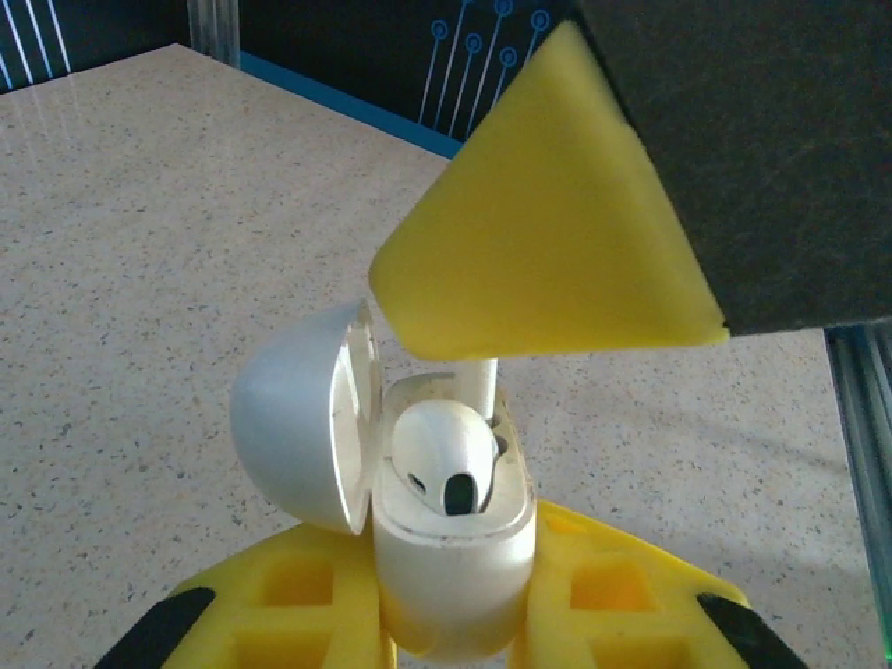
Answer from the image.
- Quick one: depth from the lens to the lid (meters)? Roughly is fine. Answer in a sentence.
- The lid appears at a camera distance of 0.06 m.
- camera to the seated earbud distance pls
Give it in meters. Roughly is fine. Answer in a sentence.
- The seated earbud has a depth from the camera of 0.06 m.
